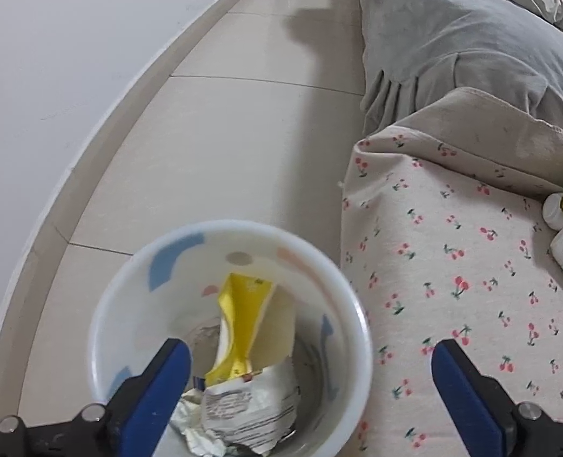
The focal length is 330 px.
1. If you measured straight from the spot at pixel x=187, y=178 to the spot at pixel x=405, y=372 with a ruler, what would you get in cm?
Estimated: 58.9 centimetres.
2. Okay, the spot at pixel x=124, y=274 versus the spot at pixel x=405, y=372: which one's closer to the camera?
The spot at pixel x=405, y=372, it seems.
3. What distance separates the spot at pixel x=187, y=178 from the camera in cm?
About 66.4 centimetres from the camera.
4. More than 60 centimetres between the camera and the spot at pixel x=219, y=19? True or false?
True
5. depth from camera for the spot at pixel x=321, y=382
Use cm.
About 28.7 centimetres.
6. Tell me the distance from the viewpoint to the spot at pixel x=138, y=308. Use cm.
Depth: 23.3 centimetres.
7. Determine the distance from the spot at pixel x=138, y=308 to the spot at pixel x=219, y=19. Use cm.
Estimated: 130.7 centimetres.
